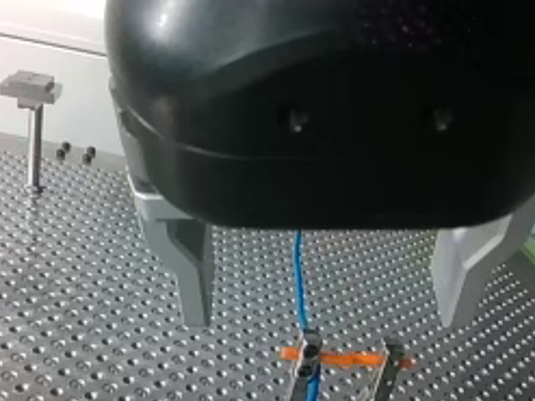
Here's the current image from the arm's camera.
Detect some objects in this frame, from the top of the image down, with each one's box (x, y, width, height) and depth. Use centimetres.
metal clamp fixture: [0, 72, 63, 123], 59.4 cm
metal post: [26, 104, 17, 89], 62.2 cm

